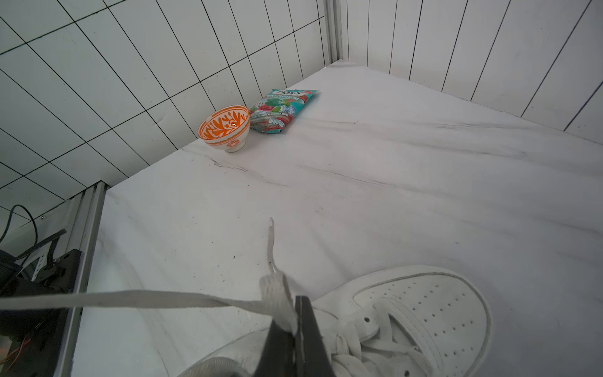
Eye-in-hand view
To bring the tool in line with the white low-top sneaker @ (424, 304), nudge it right.
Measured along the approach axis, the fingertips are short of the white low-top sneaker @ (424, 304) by 1.9 inches.
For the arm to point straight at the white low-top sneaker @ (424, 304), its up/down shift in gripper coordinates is 2.5 inches down.
